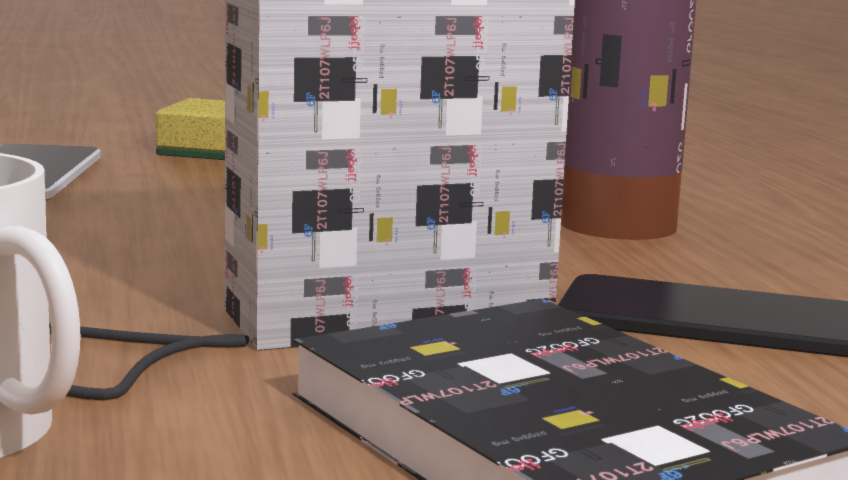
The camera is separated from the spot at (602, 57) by 0.855 metres.
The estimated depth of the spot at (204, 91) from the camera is 1.407 metres.
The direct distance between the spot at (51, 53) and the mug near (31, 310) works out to 1.191 metres.
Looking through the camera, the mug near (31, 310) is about 0.521 metres away.
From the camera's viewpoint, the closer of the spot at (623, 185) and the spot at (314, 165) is the spot at (314, 165).
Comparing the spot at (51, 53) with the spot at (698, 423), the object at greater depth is the spot at (51, 53).
